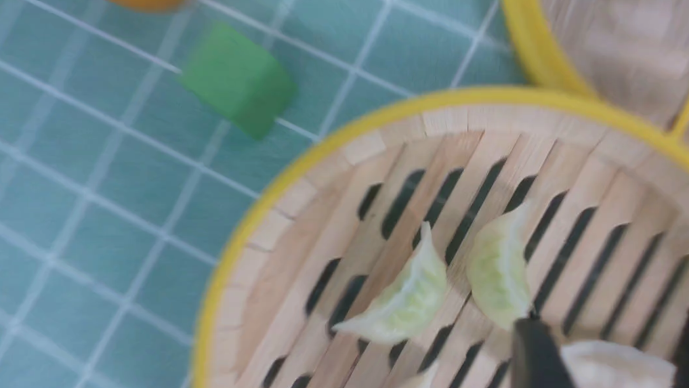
Q: Do you think the point at [431, 88] or the point at [39, 106] is closer to the camera?
A: point at [431, 88]
Q: Based on this photo, what's the distance between the point at [431, 88] and the point at [604, 217] (centimetres)? Just the number.
A: 10
Q: The point at [428, 252] — depth (centimetres)? Just the number.
A: 24
Q: What's the camera's distance to the point at [495, 128] (centimetres)? Just the number.
A: 25
Q: distance from the point at [622, 354] to the point at [495, 128] (centimetres)? Just the number.
A: 10
